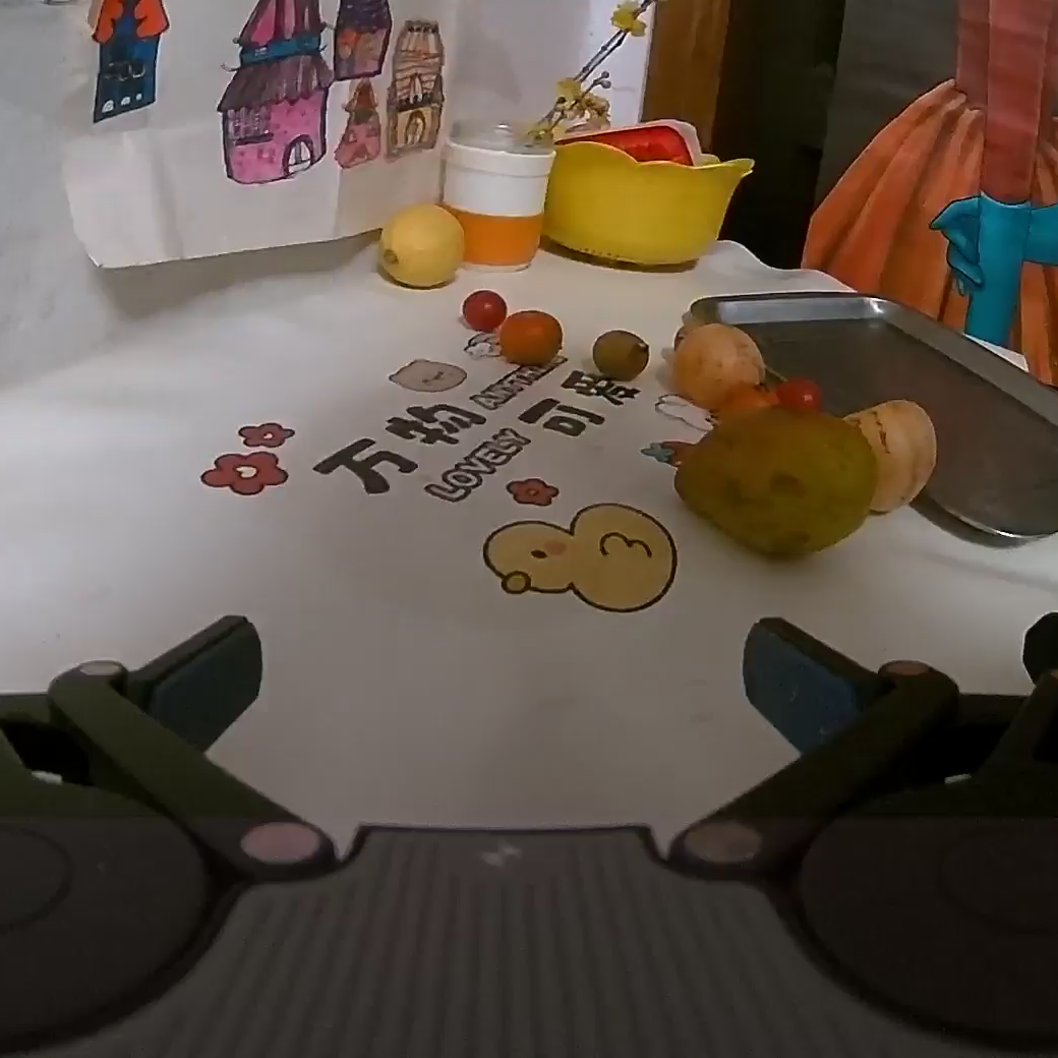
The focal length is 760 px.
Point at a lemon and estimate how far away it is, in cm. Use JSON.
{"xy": [419, 251], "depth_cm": 47.2}
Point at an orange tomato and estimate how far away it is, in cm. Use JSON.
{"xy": [532, 335], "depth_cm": 38.3}
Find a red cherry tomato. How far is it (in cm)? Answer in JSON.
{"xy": [481, 311], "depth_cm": 42.5}
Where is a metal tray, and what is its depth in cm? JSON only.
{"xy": [1023, 463], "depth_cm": 34.4}
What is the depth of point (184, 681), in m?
0.100
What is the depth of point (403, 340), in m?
0.403
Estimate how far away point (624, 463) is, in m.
0.305
